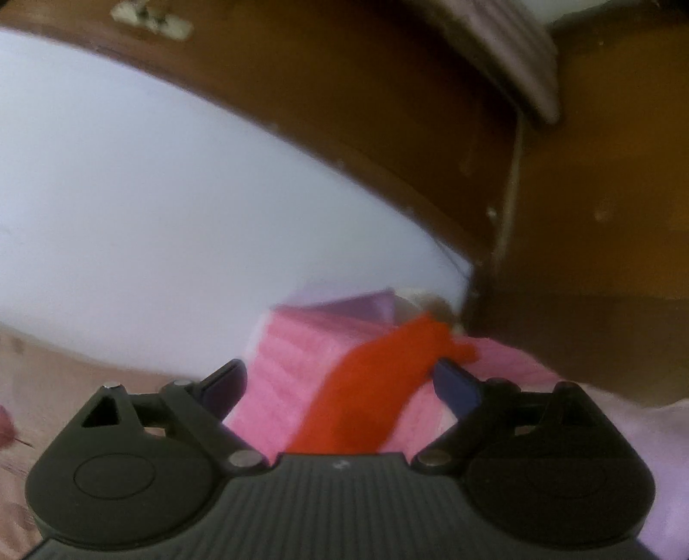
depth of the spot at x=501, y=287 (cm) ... 74.9
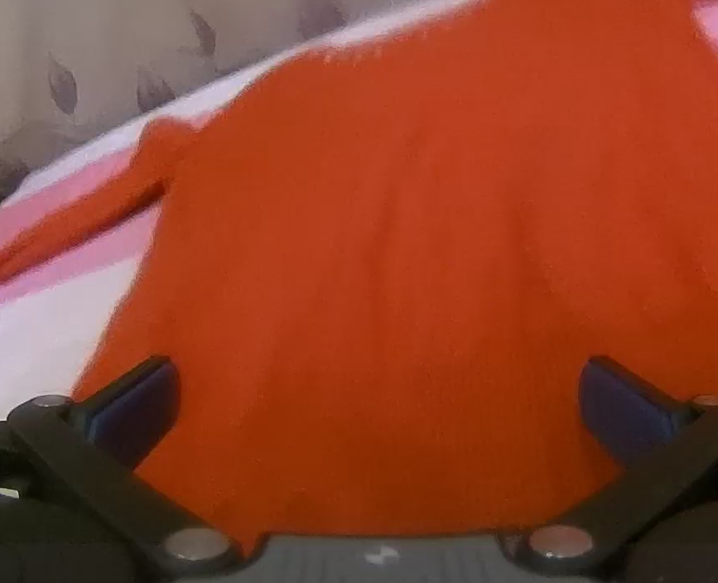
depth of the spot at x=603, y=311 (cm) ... 18.6
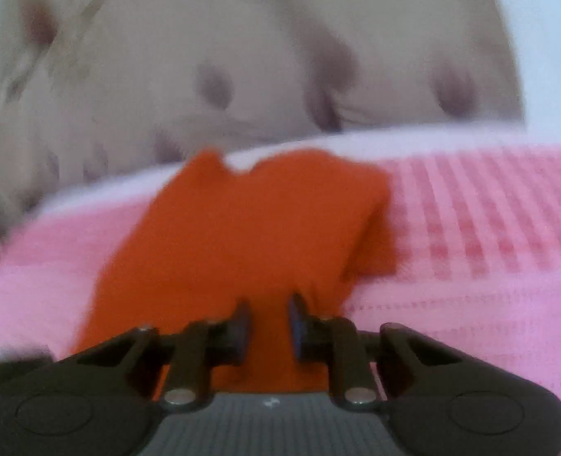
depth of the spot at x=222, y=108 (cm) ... 41.6
